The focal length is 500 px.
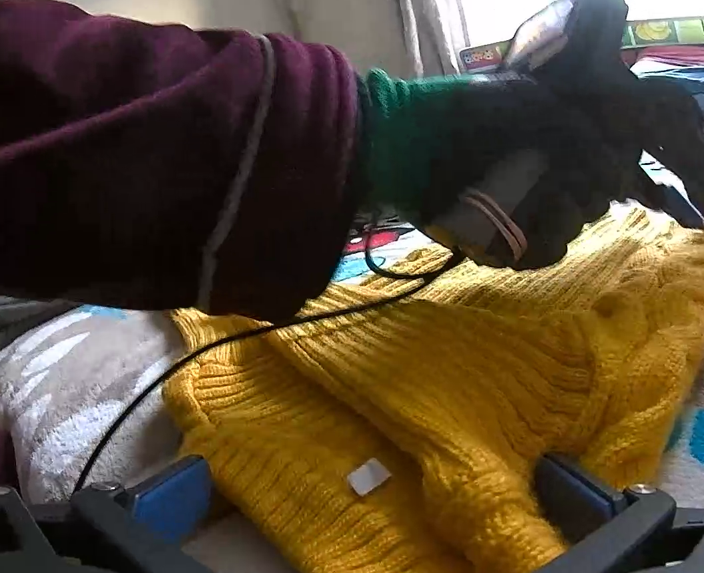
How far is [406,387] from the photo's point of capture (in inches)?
6.76

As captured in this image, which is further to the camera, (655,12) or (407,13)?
(407,13)

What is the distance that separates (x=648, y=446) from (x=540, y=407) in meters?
0.039

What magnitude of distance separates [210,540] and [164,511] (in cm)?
6.4

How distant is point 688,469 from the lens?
0.122 m

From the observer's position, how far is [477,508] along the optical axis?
11.7cm

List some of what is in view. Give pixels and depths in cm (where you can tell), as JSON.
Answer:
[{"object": "small white label", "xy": [369, 477], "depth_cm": 14.4}, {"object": "dark red sleeve", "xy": [76, 158]}, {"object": "mustard-yellow knit sweater", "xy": [444, 360], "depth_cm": 18.0}, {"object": "black cable", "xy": [191, 356]}]

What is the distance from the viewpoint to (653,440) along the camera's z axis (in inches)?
5.01

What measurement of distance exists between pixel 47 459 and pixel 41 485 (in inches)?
0.85

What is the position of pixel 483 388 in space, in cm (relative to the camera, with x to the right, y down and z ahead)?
(4.5, 3.4, 16.4)

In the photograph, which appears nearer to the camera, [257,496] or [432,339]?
[257,496]

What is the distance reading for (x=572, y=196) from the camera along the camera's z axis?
209 mm

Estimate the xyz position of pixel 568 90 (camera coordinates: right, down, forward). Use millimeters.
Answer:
(95, -90, 196)

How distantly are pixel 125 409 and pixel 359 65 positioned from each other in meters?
2.190

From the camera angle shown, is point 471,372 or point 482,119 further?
point 482,119

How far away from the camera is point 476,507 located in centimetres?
11.8

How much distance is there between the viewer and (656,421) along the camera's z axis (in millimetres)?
130

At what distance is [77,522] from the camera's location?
74mm
